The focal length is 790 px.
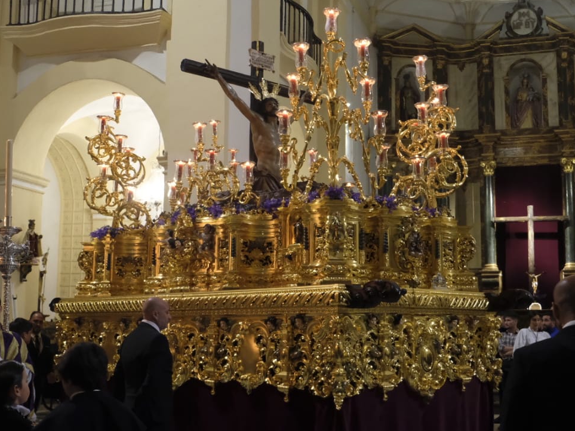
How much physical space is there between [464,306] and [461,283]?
0.83 ft

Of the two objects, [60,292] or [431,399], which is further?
[60,292]

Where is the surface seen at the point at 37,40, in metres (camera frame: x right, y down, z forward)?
(-3.67, -2.57, 11.78)

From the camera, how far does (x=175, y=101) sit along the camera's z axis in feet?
35.2

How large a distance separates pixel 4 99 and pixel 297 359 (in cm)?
838

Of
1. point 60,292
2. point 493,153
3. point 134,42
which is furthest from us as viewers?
point 493,153

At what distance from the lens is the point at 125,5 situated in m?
12.0

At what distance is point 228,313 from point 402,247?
1429 mm

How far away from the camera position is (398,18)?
64.5ft

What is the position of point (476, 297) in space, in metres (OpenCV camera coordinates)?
(1.54, 0.67, 6.34)

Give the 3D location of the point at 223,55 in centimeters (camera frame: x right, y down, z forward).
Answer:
(-84, -213, 1054)

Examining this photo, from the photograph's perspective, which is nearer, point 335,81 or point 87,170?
point 335,81

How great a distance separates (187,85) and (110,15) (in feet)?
5.05

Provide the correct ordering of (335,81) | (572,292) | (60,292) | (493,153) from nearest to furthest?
(572,292), (335,81), (60,292), (493,153)

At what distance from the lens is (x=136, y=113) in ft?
49.6

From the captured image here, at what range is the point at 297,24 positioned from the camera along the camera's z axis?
43.6 feet

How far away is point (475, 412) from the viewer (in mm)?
6447

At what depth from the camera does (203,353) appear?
624 cm

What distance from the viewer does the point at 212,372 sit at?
6.11m

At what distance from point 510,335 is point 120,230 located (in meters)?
5.83

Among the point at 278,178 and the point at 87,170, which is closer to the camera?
the point at 278,178

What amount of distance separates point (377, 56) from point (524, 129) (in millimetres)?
3965

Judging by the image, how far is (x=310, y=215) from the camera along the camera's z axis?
18.7ft
